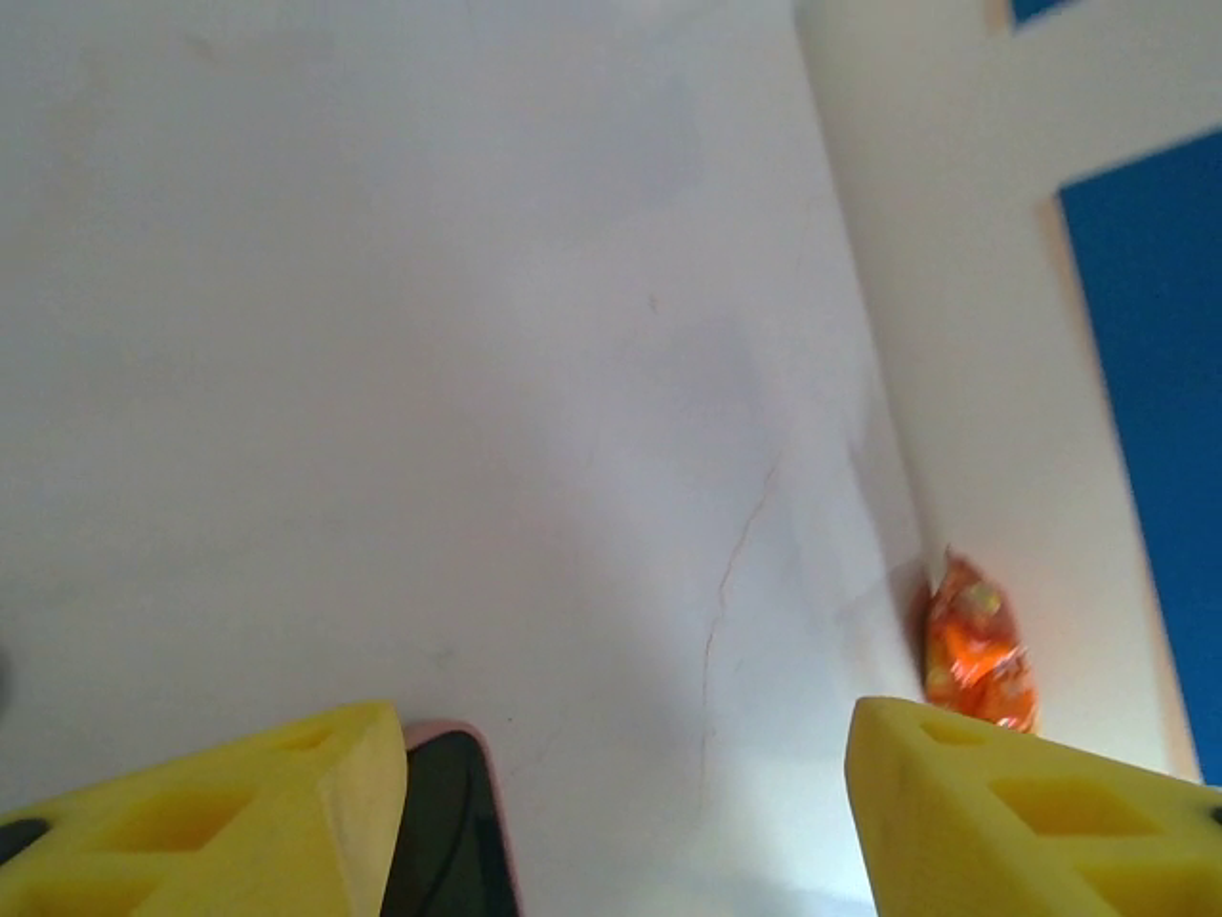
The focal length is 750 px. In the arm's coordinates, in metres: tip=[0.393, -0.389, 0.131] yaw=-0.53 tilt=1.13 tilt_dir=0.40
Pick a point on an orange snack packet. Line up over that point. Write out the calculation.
Orange snack packet: at (978, 646)
Spot straight below the gripper: (216, 739)
Gap right in the picture: about 0.423 m
Gap up in the picture: about 0.050 m
Picture right, in the arm's axes = (cos(yaw), sin(yaw)) = (cos(-0.53), sin(-0.53)) = (0.863, -0.506)
Picture up, in the arm's axes = (-sin(yaw), cos(yaw)) = (0.506, 0.863)
Move = gap right * picture right + gap up * picture up = 0.423 * (0.863, -0.506) + 0.050 * (0.506, 0.863) = (0.390, -0.171) m
New position = tip + move = (0.393, -0.389) + (0.390, -0.171) = (0.783, -0.560) m
Length of the move = sqrt(0.390^2 + (-0.171)^2) = 0.426 m
Lined up already (within 0.02 m)? 0.426 >= 0.02, so no
